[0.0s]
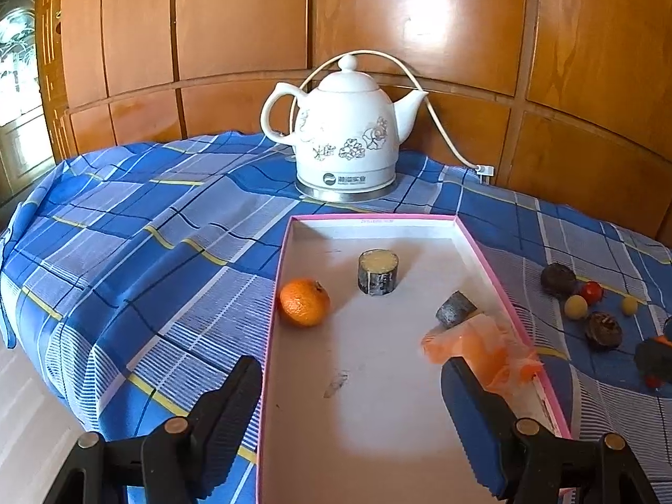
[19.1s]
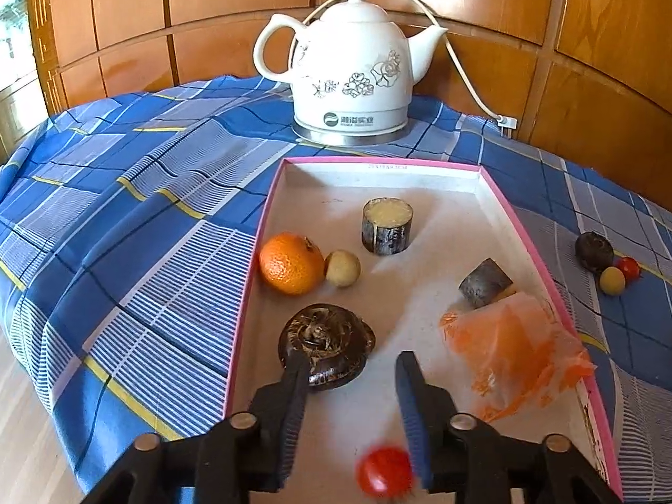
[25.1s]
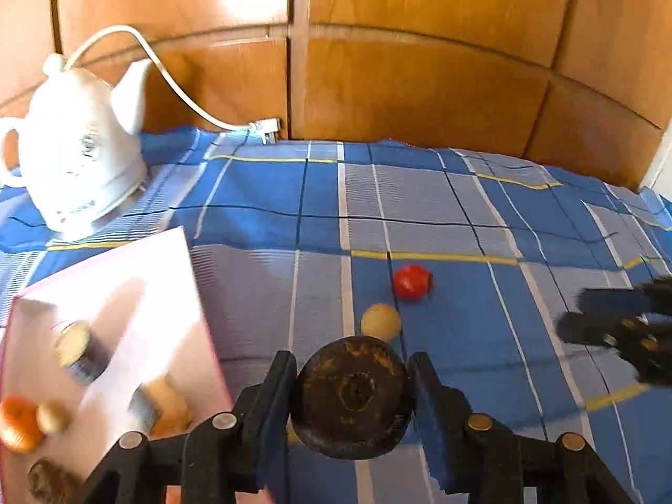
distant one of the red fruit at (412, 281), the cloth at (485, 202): the cloth
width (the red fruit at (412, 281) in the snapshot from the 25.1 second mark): 3.1 cm
